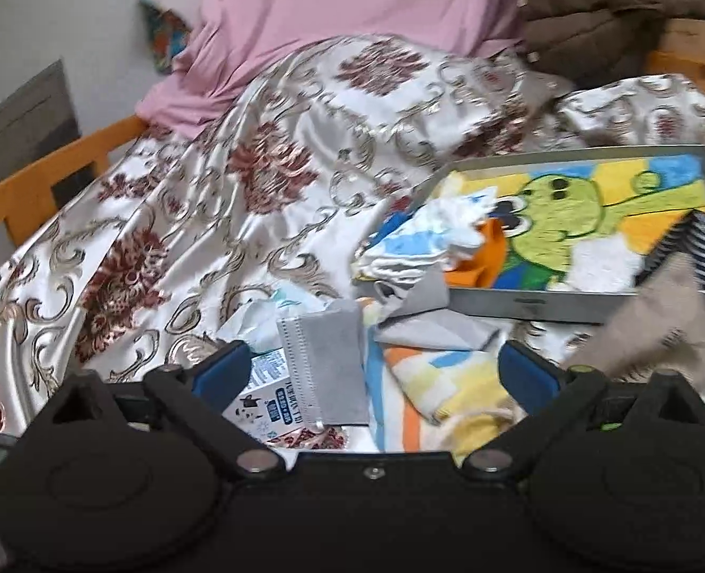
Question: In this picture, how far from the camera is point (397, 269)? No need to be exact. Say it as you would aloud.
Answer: three hundred forty-one millimetres

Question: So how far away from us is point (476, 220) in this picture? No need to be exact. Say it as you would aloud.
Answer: three hundred forty-nine millimetres

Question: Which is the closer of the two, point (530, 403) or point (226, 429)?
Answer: point (226, 429)

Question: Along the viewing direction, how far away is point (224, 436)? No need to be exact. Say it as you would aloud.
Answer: sixty-six millimetres

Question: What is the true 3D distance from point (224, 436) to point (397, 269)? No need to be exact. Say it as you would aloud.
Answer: two hundred eighty-six millimetres

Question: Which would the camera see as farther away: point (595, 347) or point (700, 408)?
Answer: point (595, 347)

